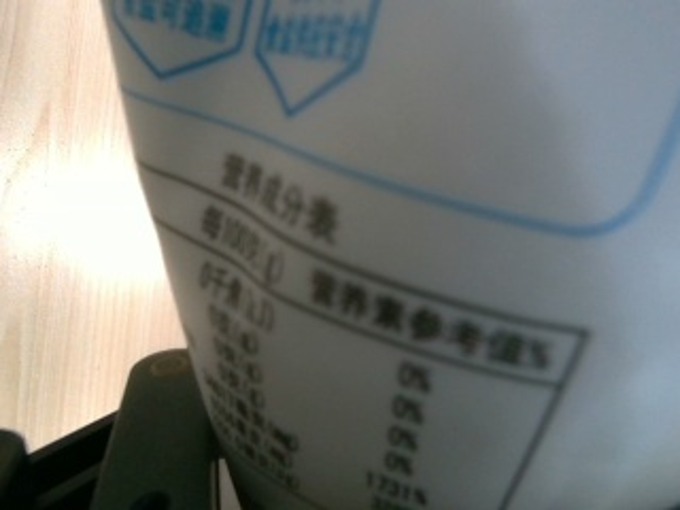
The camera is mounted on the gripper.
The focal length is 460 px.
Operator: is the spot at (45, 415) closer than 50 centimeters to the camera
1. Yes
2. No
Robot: 1. Yes
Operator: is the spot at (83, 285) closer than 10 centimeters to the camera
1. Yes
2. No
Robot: 2. No
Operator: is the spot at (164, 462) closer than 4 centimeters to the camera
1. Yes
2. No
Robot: 2. No
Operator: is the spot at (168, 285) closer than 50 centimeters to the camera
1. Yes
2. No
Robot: 1. Yes
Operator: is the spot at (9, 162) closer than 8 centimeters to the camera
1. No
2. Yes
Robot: 1. No
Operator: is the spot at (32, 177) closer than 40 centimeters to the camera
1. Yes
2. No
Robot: 1. Yes
